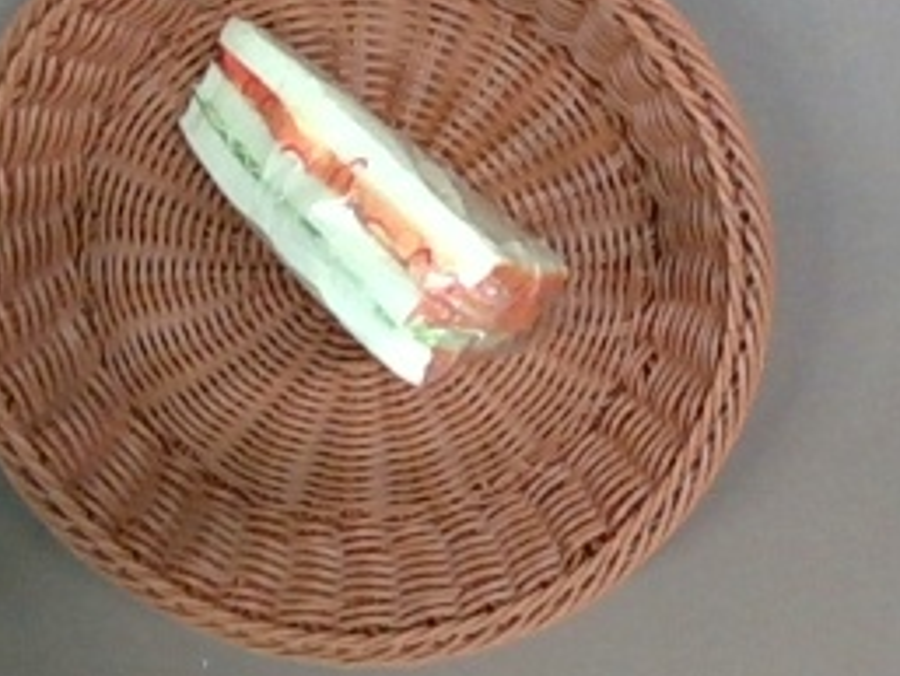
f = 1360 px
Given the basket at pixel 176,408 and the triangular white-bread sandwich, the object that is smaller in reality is the triangular white-bread sandwich.
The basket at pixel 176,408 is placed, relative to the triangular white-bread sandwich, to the left in this shot.
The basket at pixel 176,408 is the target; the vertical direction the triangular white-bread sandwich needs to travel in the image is down.
